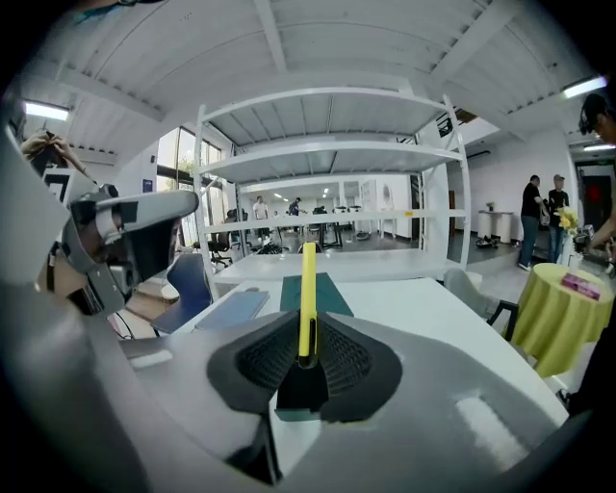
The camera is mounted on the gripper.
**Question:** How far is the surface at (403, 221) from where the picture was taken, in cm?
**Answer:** 312.5 cm

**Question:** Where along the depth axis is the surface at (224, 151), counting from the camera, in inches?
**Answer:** 210.5 in

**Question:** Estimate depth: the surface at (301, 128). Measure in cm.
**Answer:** 111.2 cm

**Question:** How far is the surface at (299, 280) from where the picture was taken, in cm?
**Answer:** 43.6 cm

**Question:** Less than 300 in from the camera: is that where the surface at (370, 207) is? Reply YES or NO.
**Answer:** YES

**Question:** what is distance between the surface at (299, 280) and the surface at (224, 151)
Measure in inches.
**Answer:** 290.6 in

